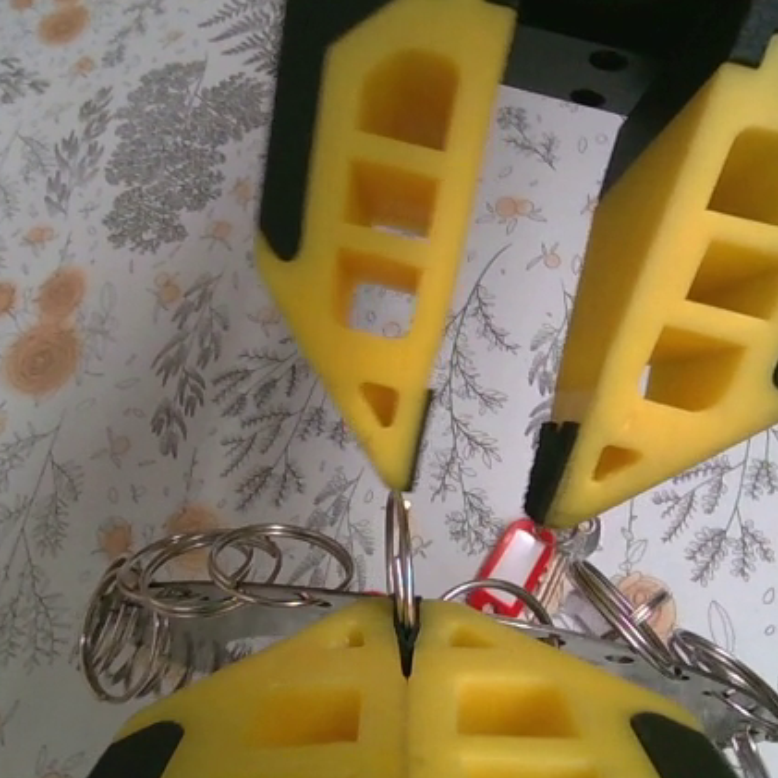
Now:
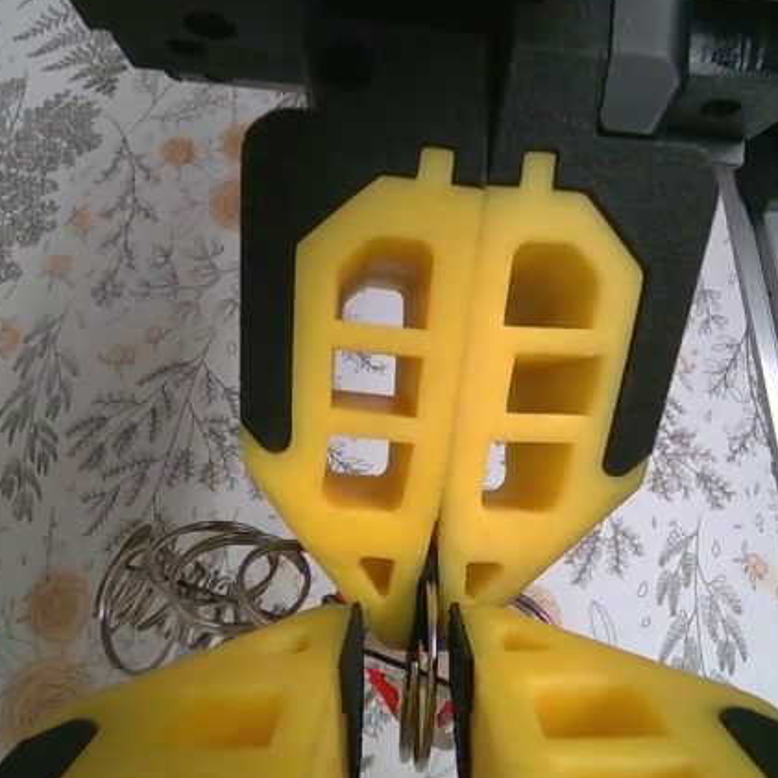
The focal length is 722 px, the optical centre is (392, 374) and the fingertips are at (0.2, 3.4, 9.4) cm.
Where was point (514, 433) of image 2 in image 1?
[688, 321]
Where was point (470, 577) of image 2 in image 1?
[602, 460]
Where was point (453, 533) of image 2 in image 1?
[602, 408]
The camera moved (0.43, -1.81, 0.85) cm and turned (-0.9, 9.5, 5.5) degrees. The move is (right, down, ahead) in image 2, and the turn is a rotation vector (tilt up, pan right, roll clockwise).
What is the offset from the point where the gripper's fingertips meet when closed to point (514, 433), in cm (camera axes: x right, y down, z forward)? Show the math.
Same point in image 1: (688, 321)
Lens distortion: small
Without the rotation = (688, 321) rotated by (0.9, -9.5, -5.5) degrees = (550, 291)
Shift in y = 291 - 433 = -142 px
Pixels from centre = 291 - 374 = -83 px
Depth = (focal length × move down - pixels from centre × move ahead) / shift = (722 × (-1.81) - (-83) × 0.85) / (-142) = (-1306.82 - (-70.55)) / (-142) = -1236.27 / (-142) = 8.7 cm
Right of the camera = (x - centre x) × depth / focal length = (514 - 392) × 8.7 / 722 = 1.5 cm
Down from the camera = (y - centre y) × depth / focal length = (433 - 374) × 8.7 / 722 = 0.7 cm
Offset = (right, down, depth) - fingertips = (1.5, 0.7, 8.7) - (0.2, 3.4, 9.4) = (1.3, -2.7, -0.7) cm
Between the fingers? no
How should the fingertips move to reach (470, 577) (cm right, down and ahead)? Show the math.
Same point in image 1: (602, 460)
Lens distortion: small
Without the rotation = (602, 460) rotated by (0.9, -9.5, -5.5) degrees = (483, 432)
Shift in y = 432 - 577 = -145 px
Pixels from centre = 432 - 374 = 58 px
Depth = (focal length × move down - pixels from centre × move ahead) / shift = (722 × (-1.81) - 58 × 0.85) / (-145) = (-1306.82 - 49.3) / (-145) = -1356.12 / (-145) = 9.4 cm
Right of the camera = (x - centre x) × depth / focal length = (470 - 392) × 9.4 / 722 = 1.0 cm
Down from the camera = (y - centre y) × depth / focal length = (577 - 374) × 9.4 / 722 = 2.6 cm
Offset = (right, down, depth) - fingertips = (1.0, 2.6, 9.4) - (0.2, 3.4, 9.4) = (0.8, -0.8, 0.0) cm
Between the fingers? yes
